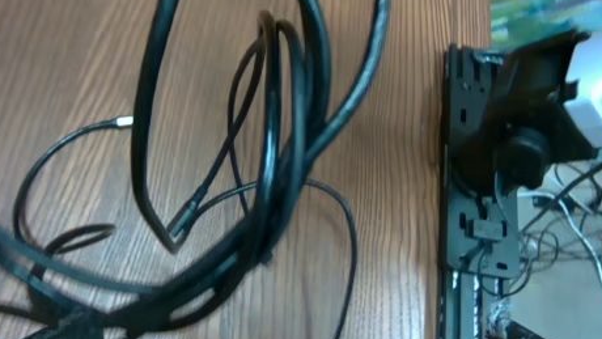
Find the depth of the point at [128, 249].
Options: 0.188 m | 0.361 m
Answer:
0.361 m
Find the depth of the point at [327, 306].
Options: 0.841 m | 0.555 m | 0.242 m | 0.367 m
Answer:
0.367 m
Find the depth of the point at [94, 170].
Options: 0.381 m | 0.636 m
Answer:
0.381 m
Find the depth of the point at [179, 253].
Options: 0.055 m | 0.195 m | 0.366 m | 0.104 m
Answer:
0.366 m
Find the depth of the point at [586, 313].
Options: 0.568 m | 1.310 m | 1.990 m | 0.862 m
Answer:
1.310 m
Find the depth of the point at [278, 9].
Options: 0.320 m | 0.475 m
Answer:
0.475 m
